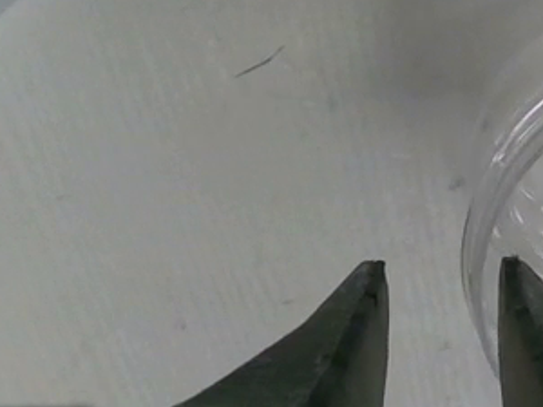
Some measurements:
Who is nearer to the camera, the surface at (40, 250) or the surface at (373, 8)?
the surface at (373, 8)
Can you measure the surface at (40, 250) to the surface at (458, 398)? Measure in inches. Round it.
about 5 inches
Tell me the distance from the viewpoint to the surface at (366, 192). Measure in inches. Round it.
about 8 inches
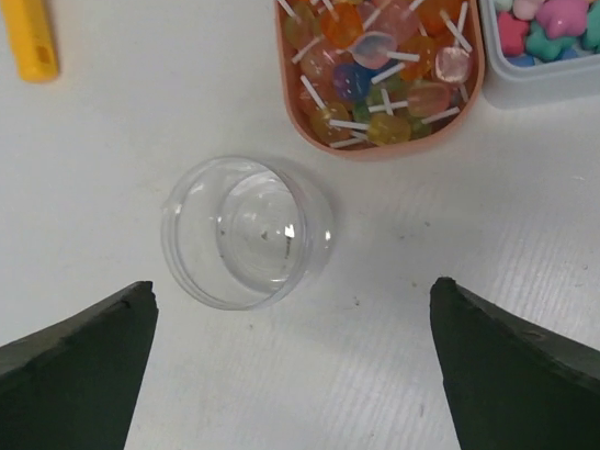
Who is nearer to the camera, the surface at (439, 75) or the surface at (486, 362)?
the surface at (486, 362)
Can you measure the surface at (222, 169) to the surface at (228, 374)? Measure in inches. Round it.
about 5 inches
Tell me the distance from the viewpoint to the surface at (228, 374). Measure in inches. Round it.
about 12 inches
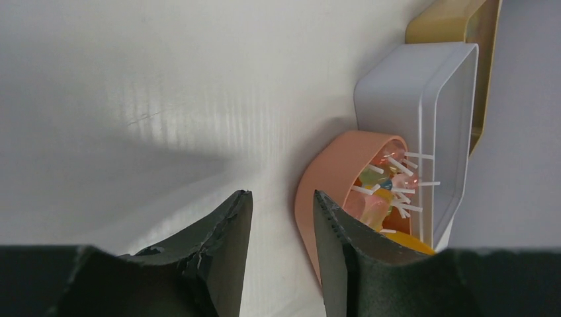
Who is nearer to the camera, the surface at (538, 151) or the surface at (301, 262)?
the surface at (301, 262)
Can you measure the surface at (123, 174) to the surface at (538, 151)? Measure in inches. Round it.
about 29 inches
Tell me the distance from the viewpoint to the surface at (45, 84). Measure in inches. Round it.
about 4 inches
